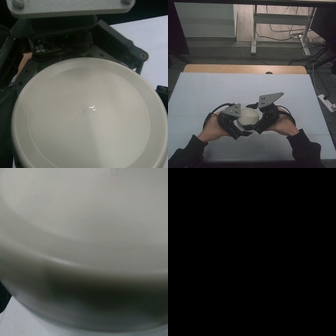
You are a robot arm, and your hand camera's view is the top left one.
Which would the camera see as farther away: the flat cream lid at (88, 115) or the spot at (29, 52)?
the spot at (29, 52)
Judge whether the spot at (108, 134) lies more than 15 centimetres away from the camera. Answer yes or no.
no
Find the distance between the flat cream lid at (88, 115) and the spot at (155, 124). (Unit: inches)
1.2 inches
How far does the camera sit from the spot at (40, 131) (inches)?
2.6 inches
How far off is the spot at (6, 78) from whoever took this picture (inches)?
4.5 inches
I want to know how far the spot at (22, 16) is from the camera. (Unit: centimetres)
6.9 centimetres
